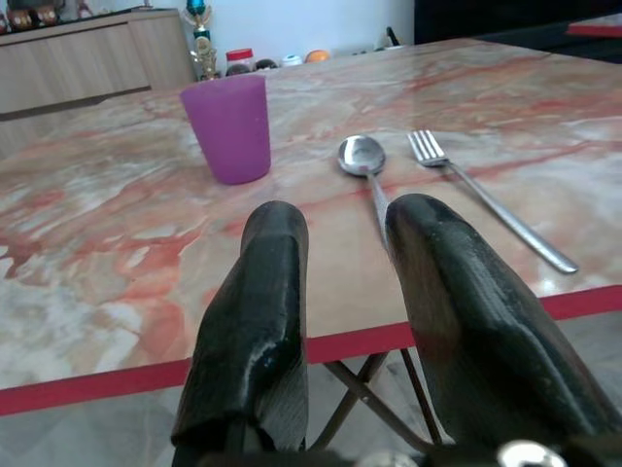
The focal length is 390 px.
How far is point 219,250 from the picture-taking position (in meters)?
0.27

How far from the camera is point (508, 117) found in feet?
1.38

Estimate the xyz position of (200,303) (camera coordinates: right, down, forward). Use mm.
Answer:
(-62, 41, 223)

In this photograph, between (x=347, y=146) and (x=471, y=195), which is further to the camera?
(x=347, y=146)

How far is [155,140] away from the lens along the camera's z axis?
551mm

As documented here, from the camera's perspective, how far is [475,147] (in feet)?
1.18

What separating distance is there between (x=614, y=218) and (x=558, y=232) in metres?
0.04

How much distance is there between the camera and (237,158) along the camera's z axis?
1.061 feet

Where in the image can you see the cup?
(230, 127)

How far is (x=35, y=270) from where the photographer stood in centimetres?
28.2

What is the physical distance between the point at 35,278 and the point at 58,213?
0.392 ft

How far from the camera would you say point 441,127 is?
0.41 meters

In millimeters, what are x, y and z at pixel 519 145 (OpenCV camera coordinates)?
(189, -78, 354)

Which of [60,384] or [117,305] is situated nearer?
[60,384]

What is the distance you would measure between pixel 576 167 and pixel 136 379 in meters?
0.34

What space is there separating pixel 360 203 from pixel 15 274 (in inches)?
10.02

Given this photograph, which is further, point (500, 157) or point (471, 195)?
point (500, 157)

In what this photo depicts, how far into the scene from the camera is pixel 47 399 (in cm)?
19.4
